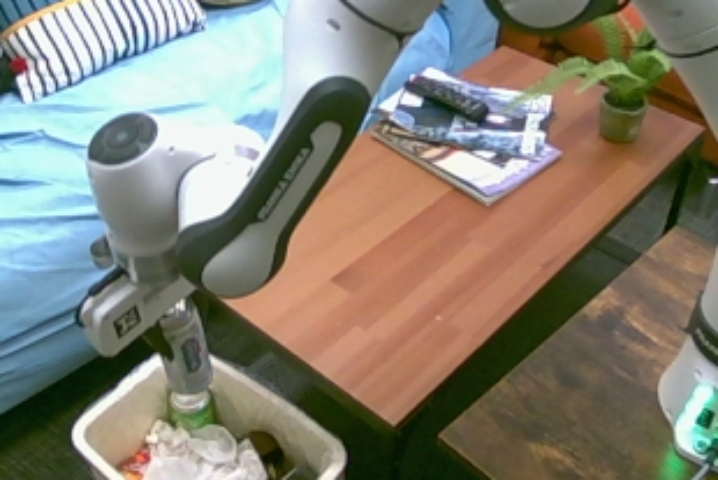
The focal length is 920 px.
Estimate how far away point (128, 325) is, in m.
0.984
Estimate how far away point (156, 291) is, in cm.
99.6
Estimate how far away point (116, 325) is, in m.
0.970
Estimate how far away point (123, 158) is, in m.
0.849
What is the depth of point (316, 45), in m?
0.770
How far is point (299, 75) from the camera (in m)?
0.777
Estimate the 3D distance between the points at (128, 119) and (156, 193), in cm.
7.7
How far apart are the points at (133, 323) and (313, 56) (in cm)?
39.7
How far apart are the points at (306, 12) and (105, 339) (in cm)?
42.7
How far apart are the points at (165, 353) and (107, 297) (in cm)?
15.4
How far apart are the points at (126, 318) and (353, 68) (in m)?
0.399
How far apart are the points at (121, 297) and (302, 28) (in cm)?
36.7
